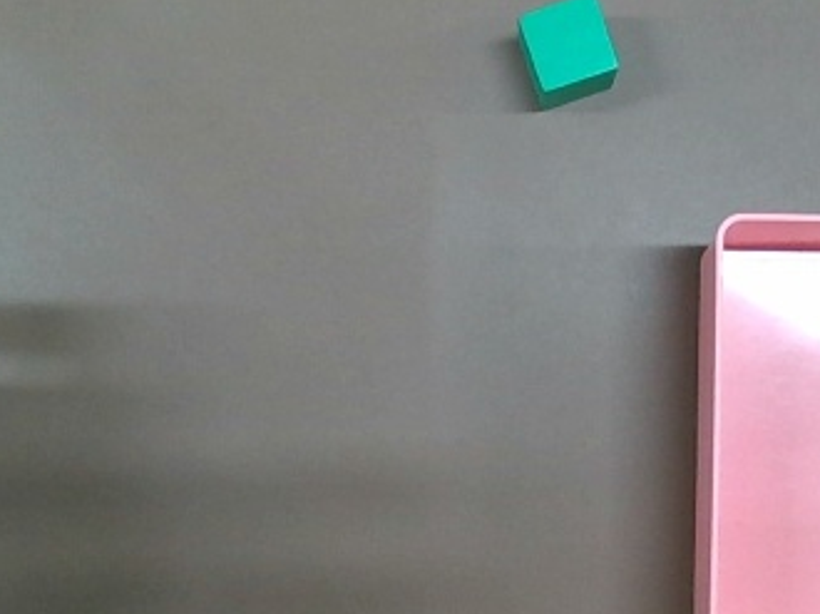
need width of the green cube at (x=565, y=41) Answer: The green cube at (x=565, y=41): about 53 mm.
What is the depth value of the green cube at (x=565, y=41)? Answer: Its depth is about 587 mm.
